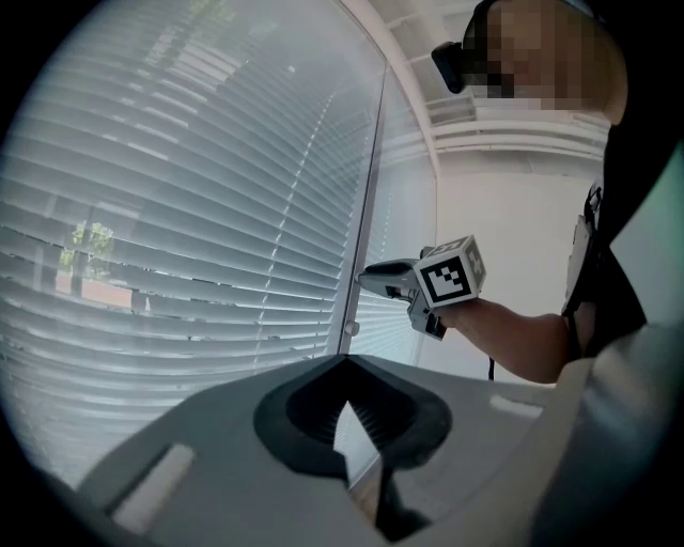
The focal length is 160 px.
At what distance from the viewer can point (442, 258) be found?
17.2cm

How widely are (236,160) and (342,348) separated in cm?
37.3

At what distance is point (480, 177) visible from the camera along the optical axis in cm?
129.2

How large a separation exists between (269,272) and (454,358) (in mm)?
1432

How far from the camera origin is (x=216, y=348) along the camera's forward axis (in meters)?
0.162

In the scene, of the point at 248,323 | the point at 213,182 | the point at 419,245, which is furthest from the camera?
the point at 419,245

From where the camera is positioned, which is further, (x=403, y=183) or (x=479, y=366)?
(x=479, y=366)

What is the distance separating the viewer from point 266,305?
0.218 metres

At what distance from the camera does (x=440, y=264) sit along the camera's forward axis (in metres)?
0.175

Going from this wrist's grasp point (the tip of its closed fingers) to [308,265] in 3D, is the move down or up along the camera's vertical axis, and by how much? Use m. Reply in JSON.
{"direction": "up", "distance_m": 0.067}

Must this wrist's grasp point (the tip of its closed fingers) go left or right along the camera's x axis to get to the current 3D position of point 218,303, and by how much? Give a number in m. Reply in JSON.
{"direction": "left", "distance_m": 0.161}

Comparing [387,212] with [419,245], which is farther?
[419,245]

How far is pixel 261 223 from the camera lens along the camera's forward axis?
0.663ft

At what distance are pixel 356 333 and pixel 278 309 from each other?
175mm

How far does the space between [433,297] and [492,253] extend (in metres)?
1.499

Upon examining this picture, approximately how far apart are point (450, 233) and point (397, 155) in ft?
3.455

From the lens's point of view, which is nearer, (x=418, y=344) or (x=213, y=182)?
(x=213, y=182)

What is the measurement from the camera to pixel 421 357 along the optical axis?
1.136 metres

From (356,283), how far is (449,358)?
1.243 m

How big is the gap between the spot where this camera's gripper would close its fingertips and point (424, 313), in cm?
16.8

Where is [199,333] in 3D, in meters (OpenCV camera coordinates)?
(-0.172, 0.072, 0.146)

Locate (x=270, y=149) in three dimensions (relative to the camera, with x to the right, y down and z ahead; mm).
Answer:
(-109, -185, 192)

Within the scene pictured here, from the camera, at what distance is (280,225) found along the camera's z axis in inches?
8.86

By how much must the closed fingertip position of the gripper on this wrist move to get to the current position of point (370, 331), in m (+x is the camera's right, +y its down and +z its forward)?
(0.069, 0.123, 0.357)

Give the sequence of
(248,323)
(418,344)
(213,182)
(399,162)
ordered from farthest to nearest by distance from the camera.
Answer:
(418,344), (399,162), (248,323), (213,182)

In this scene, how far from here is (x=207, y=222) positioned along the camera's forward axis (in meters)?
0.149

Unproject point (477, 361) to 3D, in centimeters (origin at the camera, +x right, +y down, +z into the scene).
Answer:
(103.4, 69.1, 95.6)
